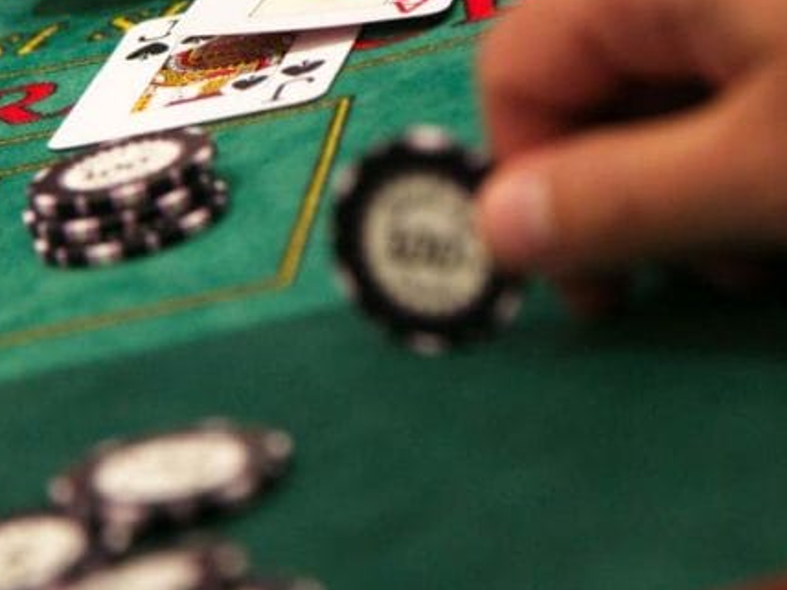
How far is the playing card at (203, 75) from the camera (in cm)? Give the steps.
Edge pixels: (80, 95), (354, 44)
Physical size: about 25.2 cm
Size in pixels = sqrt((354 - 80)^2 + (95 - 44)^2) = 279 px
Focal length: about 1810 px
Depth = focal length * physical size / size in pixels = 1810 * 25.2 / 279 = 163.5 cm
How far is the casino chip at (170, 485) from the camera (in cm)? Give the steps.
Edge pixels: (67, 510), (287, 433)
Physical size: about 13.3 cm
Size in pixels = sqrt((287 - 67)^2 + (510 - 433)^2) = 233 px
Depth = focal length * physical size / size in pixels = 1810 * 13.3 / 233 = 103.3 cm
